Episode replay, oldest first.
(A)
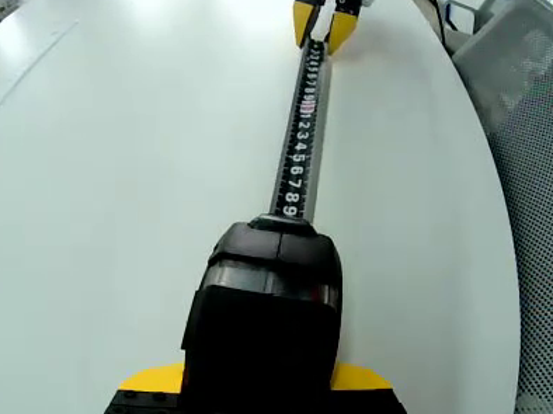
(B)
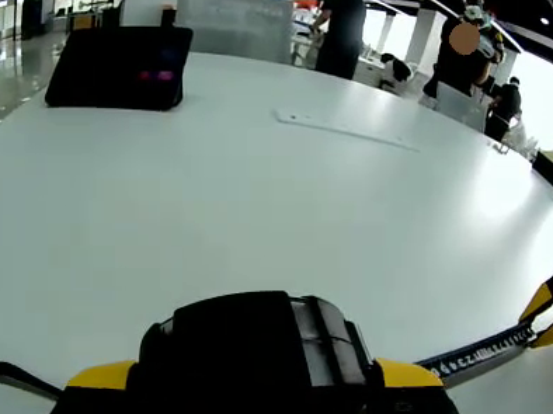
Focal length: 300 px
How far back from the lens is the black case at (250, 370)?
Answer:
68 mm
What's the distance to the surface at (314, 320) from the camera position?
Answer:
83 mm
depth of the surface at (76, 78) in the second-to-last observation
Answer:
273 mm
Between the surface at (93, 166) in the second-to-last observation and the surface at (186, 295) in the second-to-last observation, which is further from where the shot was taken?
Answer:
the surface at (93, 166) in the second-to-last observation
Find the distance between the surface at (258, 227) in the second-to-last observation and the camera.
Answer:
88 mm
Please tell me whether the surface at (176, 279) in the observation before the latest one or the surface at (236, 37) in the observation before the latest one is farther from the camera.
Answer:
the surface at (236, 37) in the observation before the latest one
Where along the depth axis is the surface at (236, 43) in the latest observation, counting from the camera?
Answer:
1062 mm
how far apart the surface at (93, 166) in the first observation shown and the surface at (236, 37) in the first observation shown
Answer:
215 mm
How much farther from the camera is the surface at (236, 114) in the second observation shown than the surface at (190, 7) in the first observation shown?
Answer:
100 mm
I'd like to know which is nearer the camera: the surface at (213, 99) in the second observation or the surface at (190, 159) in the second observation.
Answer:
the surface at (190, 159) in the second observation
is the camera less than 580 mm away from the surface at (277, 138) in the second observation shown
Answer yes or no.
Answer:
yes
